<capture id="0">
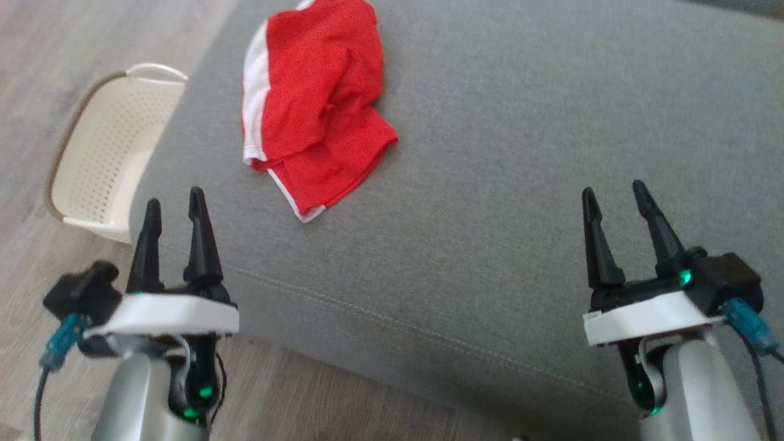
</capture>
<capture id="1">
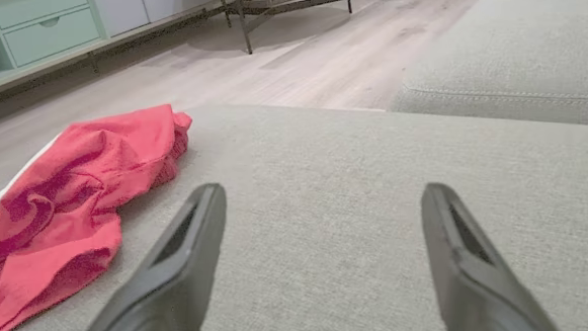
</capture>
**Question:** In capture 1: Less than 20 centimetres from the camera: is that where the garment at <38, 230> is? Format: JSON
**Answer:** {"answer": false}

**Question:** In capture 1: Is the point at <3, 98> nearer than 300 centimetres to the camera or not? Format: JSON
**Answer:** {"answer": true}

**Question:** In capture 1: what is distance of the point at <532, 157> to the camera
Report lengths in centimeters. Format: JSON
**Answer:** {"answer_cm": 35.2}

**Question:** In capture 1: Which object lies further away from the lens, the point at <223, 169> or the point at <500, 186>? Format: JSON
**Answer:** {"answer": "point at <223, 169>"}

